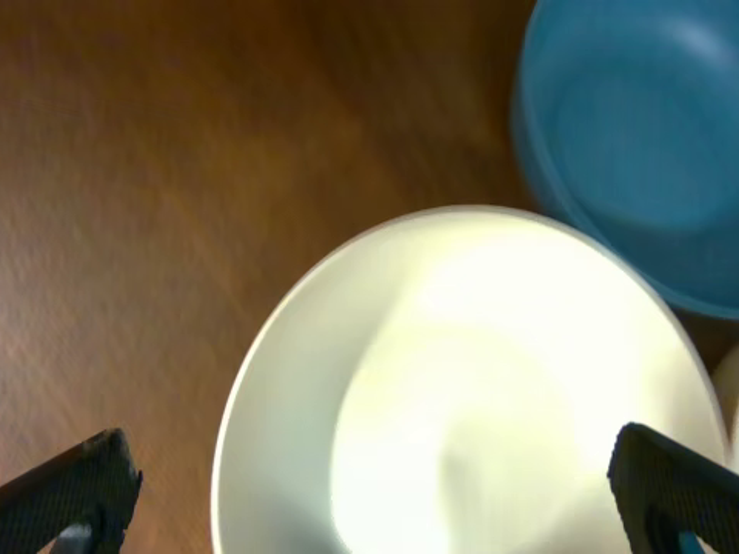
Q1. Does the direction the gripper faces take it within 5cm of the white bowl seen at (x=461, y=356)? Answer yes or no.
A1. No.

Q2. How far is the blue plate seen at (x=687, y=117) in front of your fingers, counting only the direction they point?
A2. 24.8cm.

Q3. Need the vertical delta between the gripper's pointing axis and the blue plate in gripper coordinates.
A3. 2.7cm up.

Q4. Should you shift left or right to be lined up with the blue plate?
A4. Right.

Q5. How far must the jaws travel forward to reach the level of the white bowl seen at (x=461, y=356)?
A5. 12.5cm.

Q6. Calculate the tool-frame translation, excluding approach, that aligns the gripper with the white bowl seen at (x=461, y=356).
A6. 3.9cm right, 6.5cm down.

